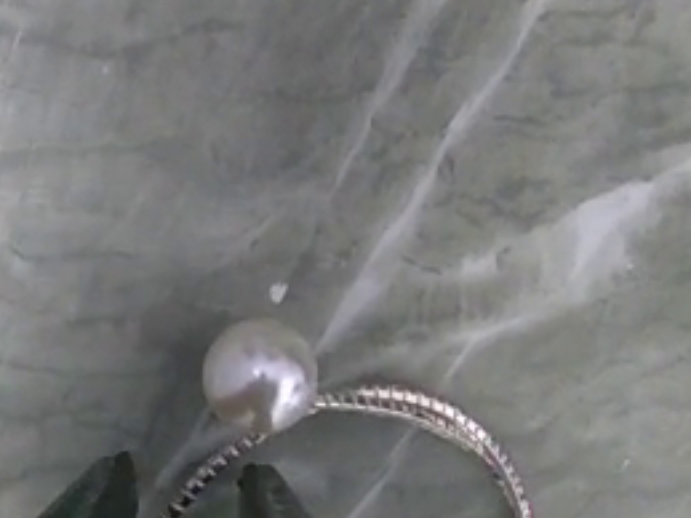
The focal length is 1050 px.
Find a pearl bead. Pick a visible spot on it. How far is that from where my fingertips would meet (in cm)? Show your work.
Where the fingertips would meet: at (184, 483), depth ≈ 14.9 cm
Pearl bead: at (257, 372), depth ≈ 14.4 cm
Forward = object depth - fingertip depth = 14.4 - 14.9 = -0.5 cm
Right of the fingertips ≈ 1.0 cm
Down from the fingertips ≈ -1.6 cm
Straight-line distance = √(forward² + right² + down²) = √((-0.5)² + 1.0² + (-1.6)²) = 2.0 cm
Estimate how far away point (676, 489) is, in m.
0.169
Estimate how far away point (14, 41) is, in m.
0.128
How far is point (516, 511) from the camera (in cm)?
16.6
